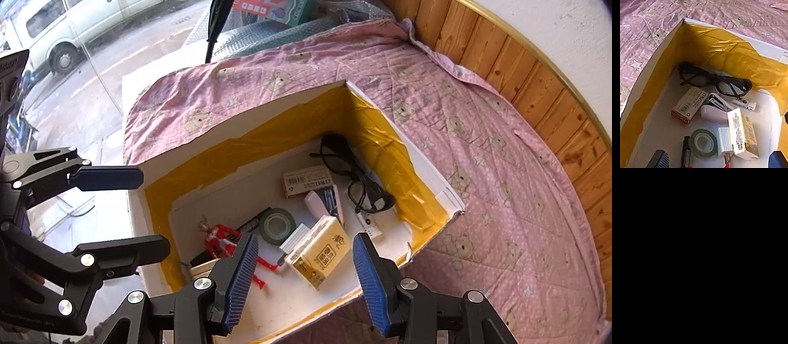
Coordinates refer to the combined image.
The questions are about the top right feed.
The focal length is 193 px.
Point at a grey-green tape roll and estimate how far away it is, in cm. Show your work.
Location: (703, 143)
Endpoints: (689, 144), (717, 142)
Apparent span = sqrt((717 - 689)**2 + (144 - 142)**2) = 28 px
Real span ~ 4.7 cm
Depth = focal length * real span / apparent span = 193 * 4.7 / 28 = 32.4 cm
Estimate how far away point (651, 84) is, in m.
0.276
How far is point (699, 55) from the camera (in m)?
0.370
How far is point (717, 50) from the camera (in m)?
0.351
